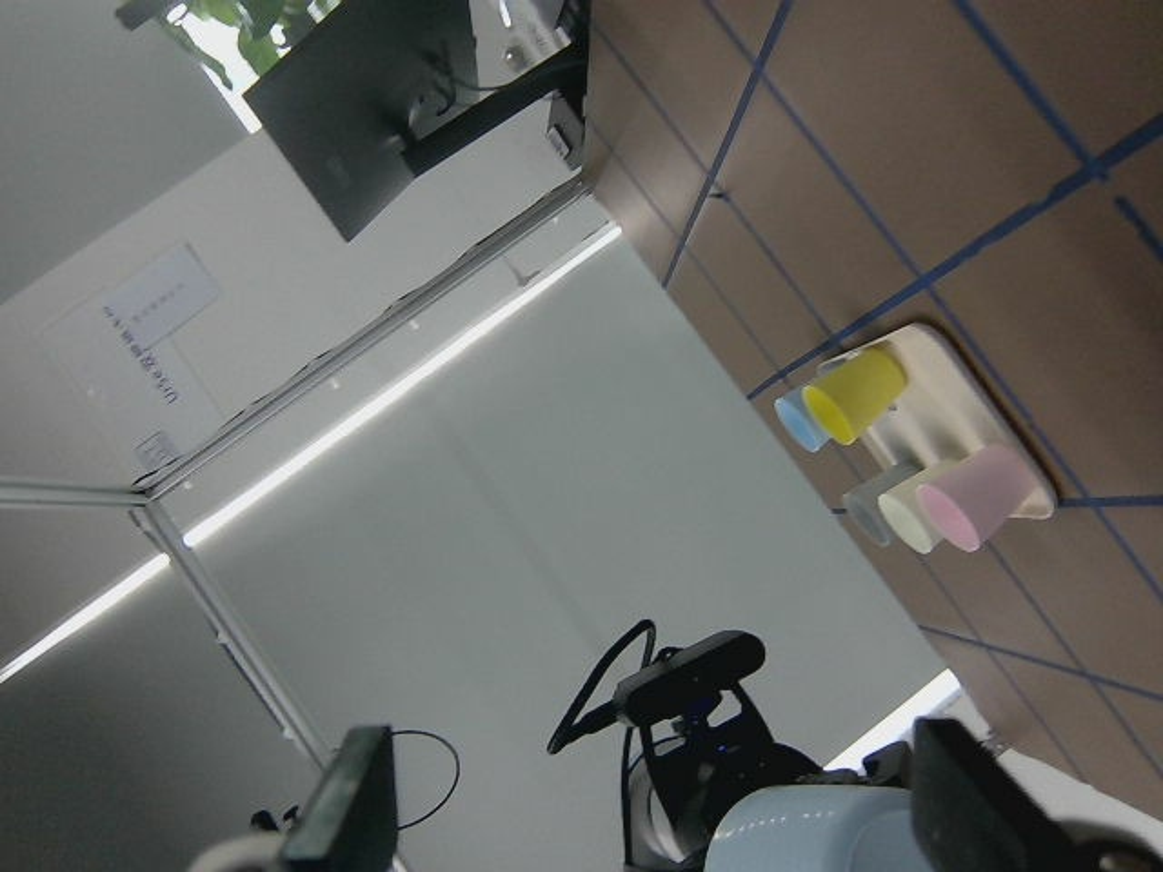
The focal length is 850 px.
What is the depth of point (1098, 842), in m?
0.148
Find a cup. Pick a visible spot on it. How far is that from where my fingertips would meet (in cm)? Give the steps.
Where the fingertips would meet: pixel (647, 740), depth ~ 16.0 cm
Cup: pixel (971, 500), depth ~ 75.9 cm
Forward = object depth - fingertip depth = 75.9 - 16.0 = 59.9 cm
Right of the fingertips ~ 33.5 cm
Down from the fingertips ~ 0.0 cm
Total distance = sqrt(forward**2 + right**2 + down**2) = sqrt(59.9**2 + 33.5**2 + 0.0**2) = 68.6 cm
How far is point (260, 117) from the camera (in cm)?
101.1
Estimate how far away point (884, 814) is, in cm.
20.6
